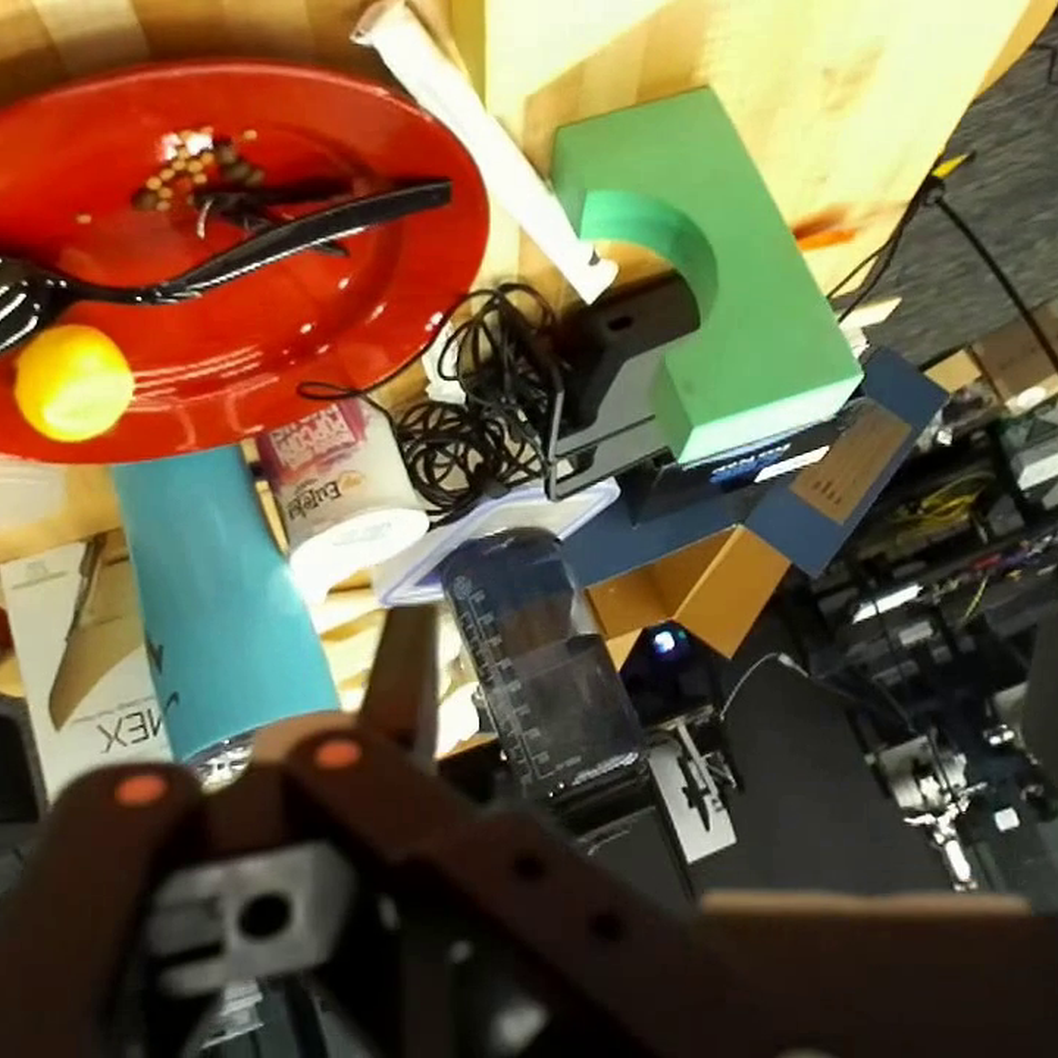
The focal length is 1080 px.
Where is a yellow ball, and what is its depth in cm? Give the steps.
Location: (75, 382)
Endpoints: (18, 410), (124, 357)
Apparent size = sqrt((124 - 18)^2 + (410 - 357)^2) = 119 px
Actual size: about 4.7 cm
Depth = focal length * actual size / apparent size = 1080 * 4.7 / 119 = 42.7 cm
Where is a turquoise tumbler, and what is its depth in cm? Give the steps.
Location: (231, 588)
Endpoints: (144, 630), (298, 592)
Apparent size = sqrt((298 - 144)^2 + (630 - 592)^2) = 159 px
Actual size: about 7.9 cm
Depth = focal length * actual size / apparent size = 1080 * 7.9 / 159 = 53.7 cm
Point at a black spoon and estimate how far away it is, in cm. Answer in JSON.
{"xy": [259, 249], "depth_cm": 41.6}
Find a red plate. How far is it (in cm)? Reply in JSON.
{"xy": [38, 162], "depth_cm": 36.0}
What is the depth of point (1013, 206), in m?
2.995
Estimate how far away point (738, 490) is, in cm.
88.1
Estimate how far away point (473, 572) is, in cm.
74.9
